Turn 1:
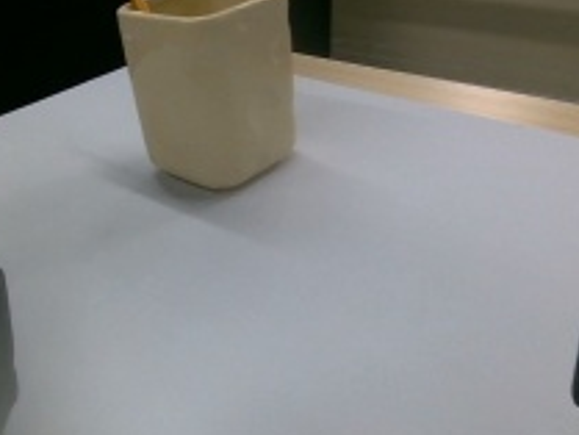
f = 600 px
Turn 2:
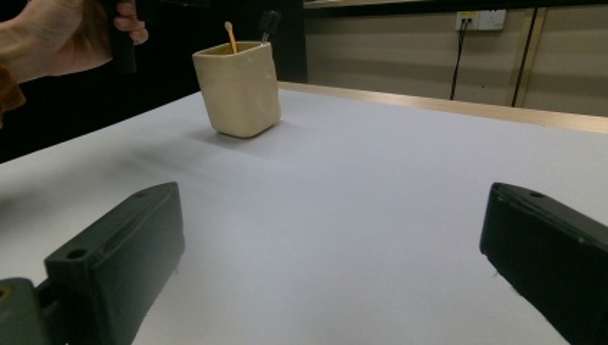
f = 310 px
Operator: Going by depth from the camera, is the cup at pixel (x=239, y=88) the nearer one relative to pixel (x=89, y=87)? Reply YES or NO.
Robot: YES
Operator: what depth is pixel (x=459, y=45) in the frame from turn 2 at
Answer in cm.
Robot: By my estimate, pixel (x=459, y=45) in the frame from turn 2 is 129.6 cm from the camera.
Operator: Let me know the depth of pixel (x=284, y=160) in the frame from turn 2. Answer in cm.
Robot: By my estimate, pixel (x=284, y=160) in the frame from turn 2 is 35.8 cm from the camera.
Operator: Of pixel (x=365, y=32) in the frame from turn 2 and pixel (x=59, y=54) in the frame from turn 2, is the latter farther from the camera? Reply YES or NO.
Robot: NO
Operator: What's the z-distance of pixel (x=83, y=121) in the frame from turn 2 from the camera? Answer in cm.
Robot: The z-distance from the camera to pixel (x=83, y=121) in the frame from turn 2 is 76.3 cm.
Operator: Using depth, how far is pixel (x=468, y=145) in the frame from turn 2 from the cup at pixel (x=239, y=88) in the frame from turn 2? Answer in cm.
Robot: A straight line from pixel (x=468, y=145) in the frame from turn 2 to the cup at pixel (x=239, y=88) in the frame from turn 2 would be 27.1 cm long.
